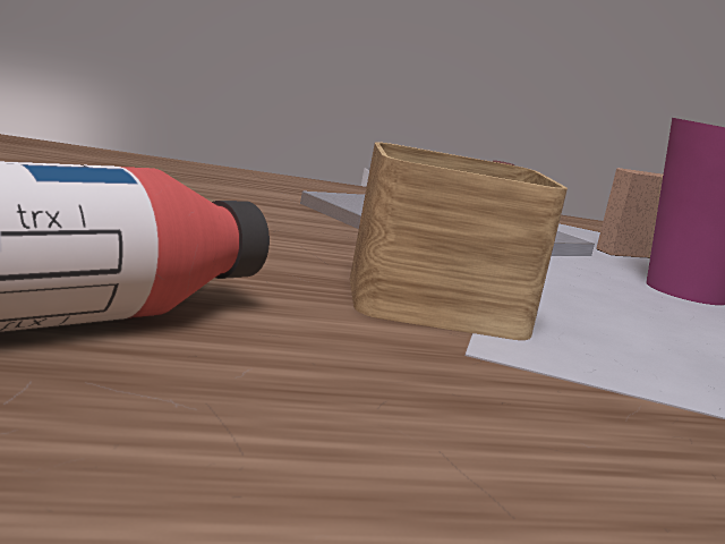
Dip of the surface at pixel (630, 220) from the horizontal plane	90 deg
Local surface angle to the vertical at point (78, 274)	5 deg
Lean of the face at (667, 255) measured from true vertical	6 deg
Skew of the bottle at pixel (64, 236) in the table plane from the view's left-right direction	46 deg
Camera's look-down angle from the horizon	14 deg
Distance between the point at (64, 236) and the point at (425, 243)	0.148 m
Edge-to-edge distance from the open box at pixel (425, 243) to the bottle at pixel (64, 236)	0.047 m
